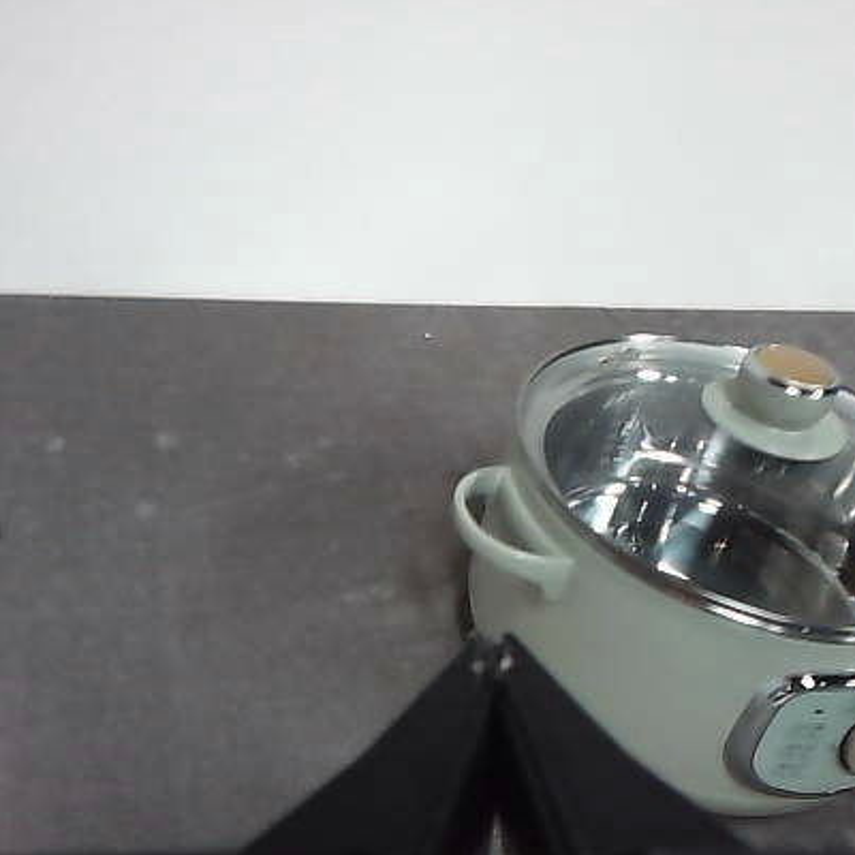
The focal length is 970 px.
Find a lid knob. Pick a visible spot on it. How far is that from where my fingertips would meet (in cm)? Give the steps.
Where the fingertips would meet: at (491, 667), depth: about 13.3 cm
Lid knob: at (772, 405), depth: about 44.0 cm
Forward = object depth - fingertip depth = 44.0 - 13.3 = 30.7 cm
Right of the fingertips: about 12.7 cm
Down from the fingertips: about -5.7 cm
Distance = sqrt(forward^2 + right^2 + down^2) = sqrt(30.7^2 + 12.7^2 + (-5.7)^2) = 33.7 cm
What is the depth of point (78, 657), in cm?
47.6
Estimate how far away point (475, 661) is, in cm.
12.1
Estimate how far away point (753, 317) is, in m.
0.963
